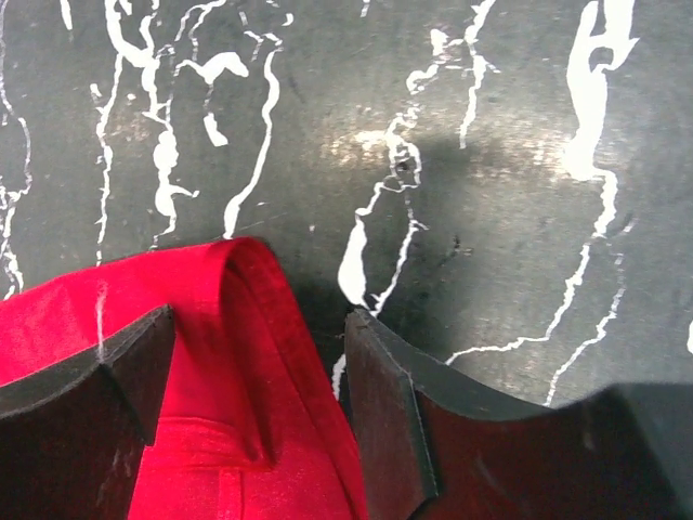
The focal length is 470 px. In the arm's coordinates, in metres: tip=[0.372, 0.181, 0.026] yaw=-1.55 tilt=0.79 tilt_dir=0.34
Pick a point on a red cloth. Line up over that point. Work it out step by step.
Red cloth: pixel (251, 457)
Where the gripper would land: (255, 320)
Gap right in the picture ≈ -0.003 m
Gap up in the picture ≈ -0.049 m
Picture right, in the arm's axes = (cos(yaw), sin(yaw)) = (cos(-1.55), sin(-1.55)) = (0.021, -1.000)
Picture up, in the arm's axes = (-sin(yaw), cos(yaw)) = (1.000, 0.021)
Move = gap right × picture right + gap up × picture up = -0.003 × (0.021, -1.000) + (-0.049) × (1.000, 0.021) = (-0.049, 0.002) m
New position = tip + move = (0.372, 0.181) + (-0.049, 0.002) = (0.323, 0.183) m
Length of the move = √((-0.049)² + 0.002²) = 0.049 m
Lined up already (within 0.02 m)? 0.049 ≥ 0.02, so no
